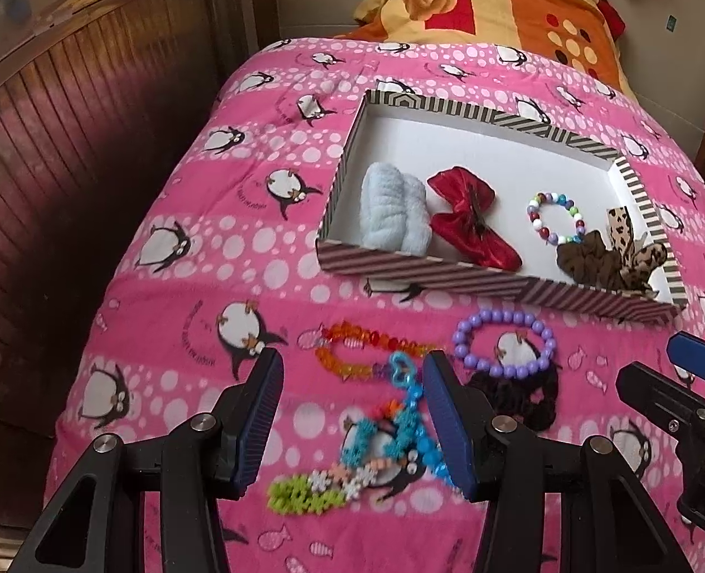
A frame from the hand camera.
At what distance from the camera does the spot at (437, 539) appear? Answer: approx. 15.5 centimeters
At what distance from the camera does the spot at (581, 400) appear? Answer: approx. 19.6 centimeters
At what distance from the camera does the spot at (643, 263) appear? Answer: approx. 18.2 centimeters
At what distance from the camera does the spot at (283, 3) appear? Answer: approx. 60.8 centimeters
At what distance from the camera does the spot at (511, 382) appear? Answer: approx. 19.4 centimeters
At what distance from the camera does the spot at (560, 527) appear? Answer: approx. 15.0 centimeters
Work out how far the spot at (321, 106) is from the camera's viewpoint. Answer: approx. 37.4 centimeters
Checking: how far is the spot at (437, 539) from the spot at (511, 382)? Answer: approx. 10.7 centimeters
